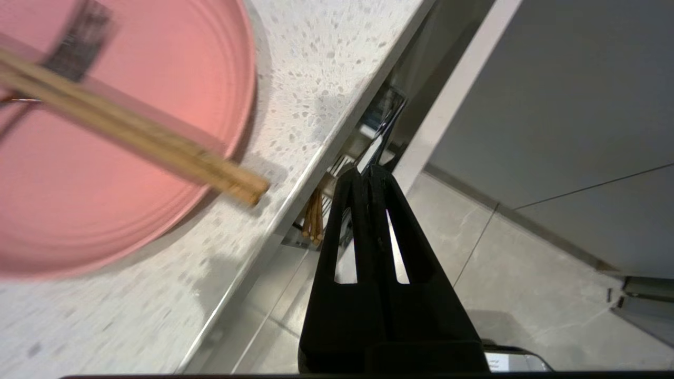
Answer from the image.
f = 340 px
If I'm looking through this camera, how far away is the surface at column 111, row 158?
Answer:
~200 millimeters.
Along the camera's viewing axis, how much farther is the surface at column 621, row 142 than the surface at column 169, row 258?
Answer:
~293 millimeters.
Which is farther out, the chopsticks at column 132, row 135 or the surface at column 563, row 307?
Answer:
The surface at column 563, row 307.
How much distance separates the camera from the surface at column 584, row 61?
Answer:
~389 millimeters.
